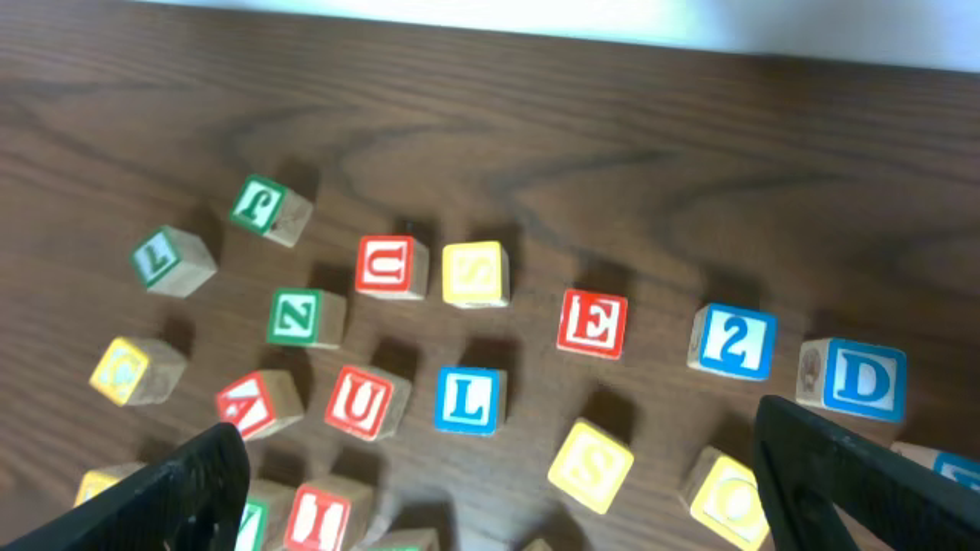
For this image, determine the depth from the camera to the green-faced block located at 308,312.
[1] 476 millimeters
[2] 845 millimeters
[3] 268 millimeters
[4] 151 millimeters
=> 3
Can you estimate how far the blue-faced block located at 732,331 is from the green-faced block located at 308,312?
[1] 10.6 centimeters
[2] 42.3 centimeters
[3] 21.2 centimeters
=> 3
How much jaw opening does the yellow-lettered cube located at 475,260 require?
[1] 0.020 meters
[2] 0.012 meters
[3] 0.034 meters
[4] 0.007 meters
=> 3
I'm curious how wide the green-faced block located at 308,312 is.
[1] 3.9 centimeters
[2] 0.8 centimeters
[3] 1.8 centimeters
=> 1
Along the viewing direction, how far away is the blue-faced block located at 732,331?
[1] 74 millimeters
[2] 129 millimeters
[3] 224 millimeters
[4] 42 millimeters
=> 3
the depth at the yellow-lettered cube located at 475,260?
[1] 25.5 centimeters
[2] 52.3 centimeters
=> 1
